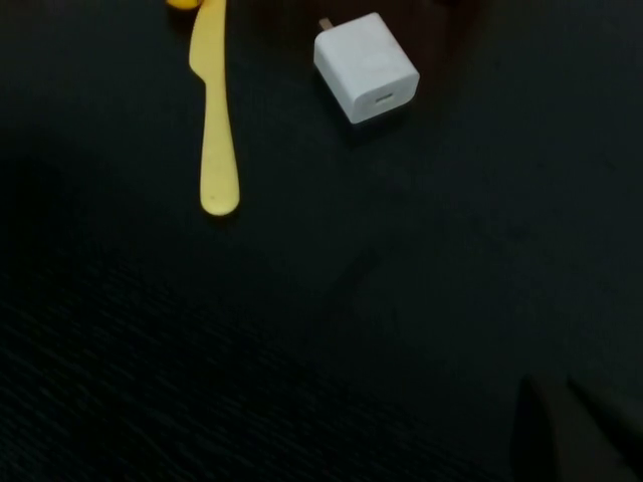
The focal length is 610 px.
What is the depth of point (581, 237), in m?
0.359
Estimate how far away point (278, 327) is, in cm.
32.9
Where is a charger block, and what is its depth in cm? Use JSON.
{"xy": [369, 74], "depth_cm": 36.6}
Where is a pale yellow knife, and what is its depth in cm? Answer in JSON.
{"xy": [219, 178], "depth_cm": 35.9}
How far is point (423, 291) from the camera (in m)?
0.341
